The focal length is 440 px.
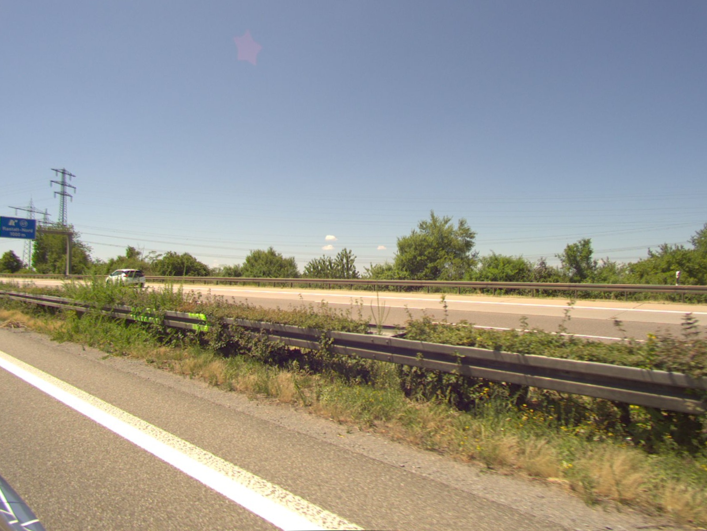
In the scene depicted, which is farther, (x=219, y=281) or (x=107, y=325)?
(x=219, y=281)

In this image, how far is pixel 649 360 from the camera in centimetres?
346

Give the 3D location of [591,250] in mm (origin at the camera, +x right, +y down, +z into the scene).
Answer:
(12255, -751, 22930)

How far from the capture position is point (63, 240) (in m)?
75.6

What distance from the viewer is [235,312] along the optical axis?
7551mm

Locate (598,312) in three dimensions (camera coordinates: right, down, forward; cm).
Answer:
(812, 152, 1478)

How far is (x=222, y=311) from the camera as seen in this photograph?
734 cm

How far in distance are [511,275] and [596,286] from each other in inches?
230

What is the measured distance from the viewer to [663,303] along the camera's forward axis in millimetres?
18012

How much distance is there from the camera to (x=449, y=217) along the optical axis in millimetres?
31115

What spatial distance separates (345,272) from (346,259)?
208cm

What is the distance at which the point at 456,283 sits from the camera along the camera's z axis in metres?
24.5

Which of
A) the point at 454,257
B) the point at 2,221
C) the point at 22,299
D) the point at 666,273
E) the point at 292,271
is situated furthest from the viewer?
the point at 2,221

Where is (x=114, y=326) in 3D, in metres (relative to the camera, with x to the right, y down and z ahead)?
(-5.86, 1.45, 10.70)

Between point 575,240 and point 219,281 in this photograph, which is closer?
point 575,240

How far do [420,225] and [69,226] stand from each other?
57.8 m

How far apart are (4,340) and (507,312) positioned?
13968 mm

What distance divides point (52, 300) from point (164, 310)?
7.43 metres

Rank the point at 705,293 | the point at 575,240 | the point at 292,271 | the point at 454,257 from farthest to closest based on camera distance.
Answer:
the point at 292,271
the point at 454,257
the point at 575,240
the point at 705,293

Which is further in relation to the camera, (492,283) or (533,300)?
(492,283)

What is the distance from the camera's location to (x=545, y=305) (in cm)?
1770

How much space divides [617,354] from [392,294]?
2166 cm

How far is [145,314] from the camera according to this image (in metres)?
9.20
